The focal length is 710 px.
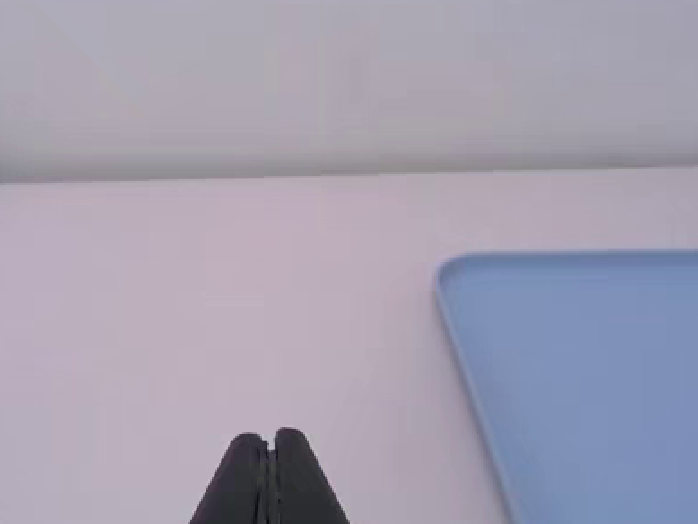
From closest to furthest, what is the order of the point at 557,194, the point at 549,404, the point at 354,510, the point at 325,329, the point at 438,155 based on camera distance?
the point at 354,510, the point at 549,404, the point at 325,329, the point at 557,194, the point at 438,155

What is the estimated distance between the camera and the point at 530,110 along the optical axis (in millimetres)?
604

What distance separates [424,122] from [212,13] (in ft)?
0.646

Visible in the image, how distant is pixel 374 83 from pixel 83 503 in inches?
15.32

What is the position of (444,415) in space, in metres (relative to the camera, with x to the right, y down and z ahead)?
(0.047, 0.077, 0.369)

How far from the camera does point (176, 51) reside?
0.532 metres

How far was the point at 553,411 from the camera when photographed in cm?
37.5

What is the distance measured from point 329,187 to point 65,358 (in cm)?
25.3

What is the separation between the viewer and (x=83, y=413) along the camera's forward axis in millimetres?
351

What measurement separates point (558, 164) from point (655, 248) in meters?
0.153

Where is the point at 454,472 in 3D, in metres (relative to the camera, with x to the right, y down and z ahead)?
(0.048, 0.097, 0.340)

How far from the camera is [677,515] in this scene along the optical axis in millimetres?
329

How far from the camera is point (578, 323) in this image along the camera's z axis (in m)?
0.435

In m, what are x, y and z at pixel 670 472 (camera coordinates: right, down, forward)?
(0.146, 0.096, 0.349)

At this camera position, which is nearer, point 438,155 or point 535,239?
point 535,239

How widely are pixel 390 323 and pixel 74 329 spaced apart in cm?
18.6

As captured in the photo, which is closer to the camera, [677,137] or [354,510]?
[354,510]

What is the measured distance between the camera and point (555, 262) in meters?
0.482

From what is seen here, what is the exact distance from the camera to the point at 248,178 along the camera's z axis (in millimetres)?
565

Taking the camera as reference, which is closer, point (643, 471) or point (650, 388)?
point (643, 471)

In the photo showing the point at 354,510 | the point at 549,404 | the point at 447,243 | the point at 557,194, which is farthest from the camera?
the point at 557,194

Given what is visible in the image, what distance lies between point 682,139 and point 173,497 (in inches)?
21.04

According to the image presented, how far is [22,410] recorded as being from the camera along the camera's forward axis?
349 mm
